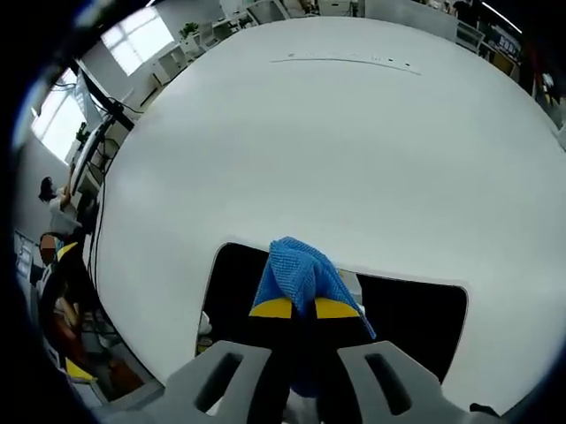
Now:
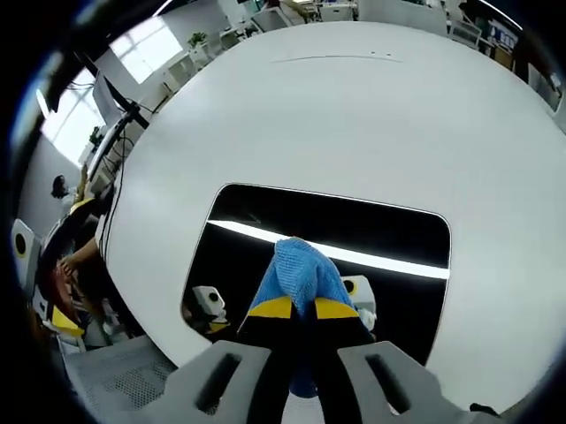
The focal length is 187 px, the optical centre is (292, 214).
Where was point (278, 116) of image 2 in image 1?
[286, 140]
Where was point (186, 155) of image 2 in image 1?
[174, 181]
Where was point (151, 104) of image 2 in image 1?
[139, 97]
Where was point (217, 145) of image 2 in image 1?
[212, 174]
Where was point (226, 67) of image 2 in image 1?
[219, 64]
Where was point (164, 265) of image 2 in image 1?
[166, 317]
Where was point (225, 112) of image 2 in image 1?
[219, 126]
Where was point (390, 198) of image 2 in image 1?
[417, 265]
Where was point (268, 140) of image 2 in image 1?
[277, 177]
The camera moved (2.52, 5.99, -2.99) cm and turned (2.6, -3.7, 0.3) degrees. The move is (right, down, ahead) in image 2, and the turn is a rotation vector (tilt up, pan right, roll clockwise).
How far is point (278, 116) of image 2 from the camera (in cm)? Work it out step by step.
Match in image 1: (286, 140)
Lens distortion: too large to triangulate
Depth by eye ≈ 22.3 cm
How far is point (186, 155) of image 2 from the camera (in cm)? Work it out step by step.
Match in image 1: (174, 181)
Lens distortion: too large to triangulate
Depth by eye ≈ 24.7 cm
